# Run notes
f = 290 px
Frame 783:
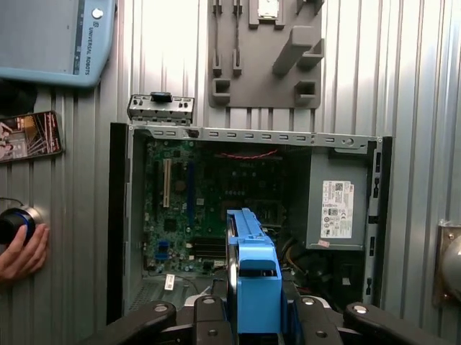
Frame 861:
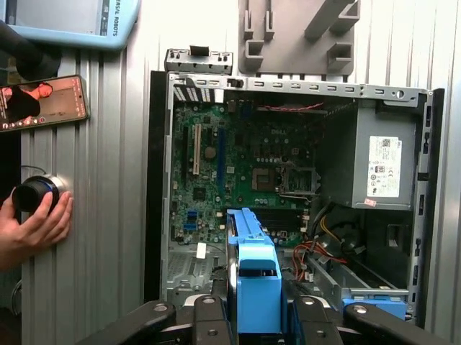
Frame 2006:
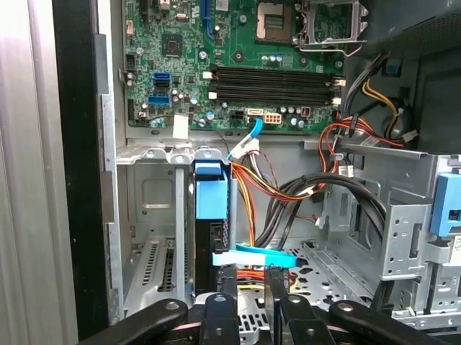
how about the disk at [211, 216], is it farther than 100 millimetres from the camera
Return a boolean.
true

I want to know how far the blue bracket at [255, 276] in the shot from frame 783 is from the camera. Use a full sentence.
Seen from the camera, the blue bracket at [255, 276] in the shot from frame 783 lies at a depth of 136 millimetres.

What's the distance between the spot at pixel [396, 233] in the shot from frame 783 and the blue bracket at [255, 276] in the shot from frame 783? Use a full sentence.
The spot at pixel [396, 233] in the shot from frame 783 and the blue bracket at [255, 276] in the shot from frame 783 sit about 515 millimetres from each other.

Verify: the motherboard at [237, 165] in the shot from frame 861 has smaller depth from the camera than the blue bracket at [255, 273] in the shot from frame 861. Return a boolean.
false

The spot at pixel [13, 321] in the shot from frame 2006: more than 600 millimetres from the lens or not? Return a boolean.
false

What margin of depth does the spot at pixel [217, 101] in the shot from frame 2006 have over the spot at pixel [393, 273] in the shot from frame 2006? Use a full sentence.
The offset in depth of the spot at pixel [217, 101] in the shot from frame 2006 relative to the spot at pixel [393, 273] in the shot from frame 2006 is 98 millimetres.

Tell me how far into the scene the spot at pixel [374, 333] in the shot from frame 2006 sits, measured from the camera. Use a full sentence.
The camera depth at the spot at pixel [374, 333] in the shot from frame 2006 is 93 millimetres.

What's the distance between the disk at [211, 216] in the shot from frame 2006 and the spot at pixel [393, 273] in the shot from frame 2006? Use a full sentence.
The vector from the disk at [211, 216] in the shot from frame 2006 to the spot at pixel [393, 273] in the shot from frame 2006 has a length of 150 millimetres.

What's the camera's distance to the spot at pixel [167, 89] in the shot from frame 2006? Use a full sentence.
Measured from the camera, the spot at pixel [167, 89] in the shot from frame 2006 is 306 millimetres away.

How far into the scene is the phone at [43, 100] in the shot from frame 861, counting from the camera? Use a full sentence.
The distance between the lens and the phone at [43, 100] in the shot from frame 861 is 486 millimetres.

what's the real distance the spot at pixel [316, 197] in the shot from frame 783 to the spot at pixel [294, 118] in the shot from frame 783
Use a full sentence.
distance from the spot at pixel [316, 197] in the shot from frame 783 to the spot at pixel [294, 118] in the shot from frame 783 is roughly 202 millimetres

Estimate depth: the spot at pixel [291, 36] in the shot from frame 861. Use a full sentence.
Looking through the camera, the spot at pixel [291, 36] in the shot from frame 861 is about 500 millimetres away.

